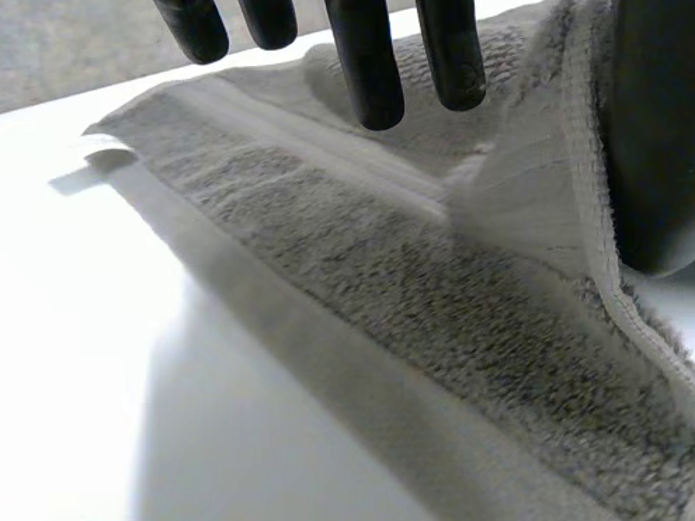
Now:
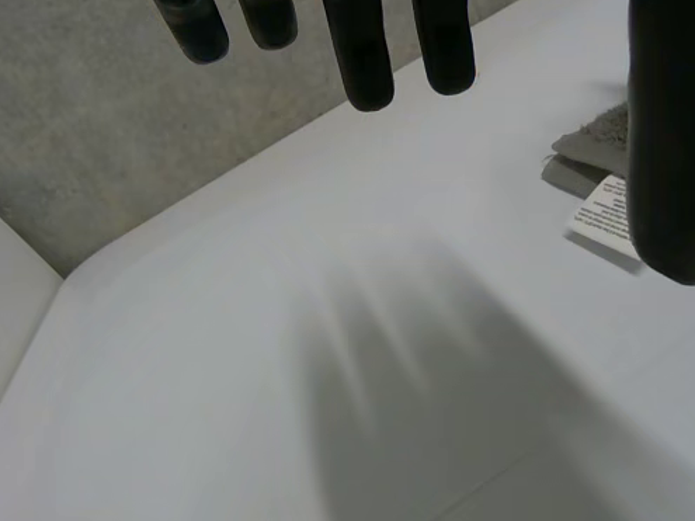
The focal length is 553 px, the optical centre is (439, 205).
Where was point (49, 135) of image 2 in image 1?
out of view
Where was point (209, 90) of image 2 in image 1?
[13, 17]
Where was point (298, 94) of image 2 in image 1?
[121, 48]
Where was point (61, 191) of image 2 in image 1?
out of view
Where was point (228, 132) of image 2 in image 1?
[27, 68]
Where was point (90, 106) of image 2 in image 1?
out of view
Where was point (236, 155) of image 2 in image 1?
[33, 94]
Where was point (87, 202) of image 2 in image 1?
out of view
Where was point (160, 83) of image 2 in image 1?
out of view
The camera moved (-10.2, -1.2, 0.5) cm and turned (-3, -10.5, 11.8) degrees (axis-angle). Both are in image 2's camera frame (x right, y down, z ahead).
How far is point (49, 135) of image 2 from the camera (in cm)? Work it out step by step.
In image 1: out of view, so can't triangulate
Estimated depth: about 56.6 cm
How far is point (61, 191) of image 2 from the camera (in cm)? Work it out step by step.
In image 1: out of view, so can't triangulate
Estimated depth: about 58.6 cm
